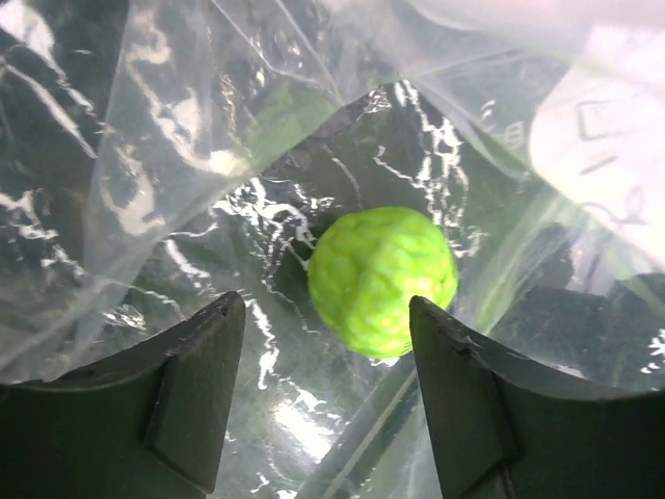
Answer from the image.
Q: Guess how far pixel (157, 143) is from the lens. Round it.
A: 0.18 m
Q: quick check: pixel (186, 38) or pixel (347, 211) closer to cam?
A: pixel (186, 38)
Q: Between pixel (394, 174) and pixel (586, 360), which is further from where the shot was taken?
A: pixel (586, 360)
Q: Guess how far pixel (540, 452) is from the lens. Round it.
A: 0.06 m
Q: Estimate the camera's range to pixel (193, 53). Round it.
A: 0.18 m
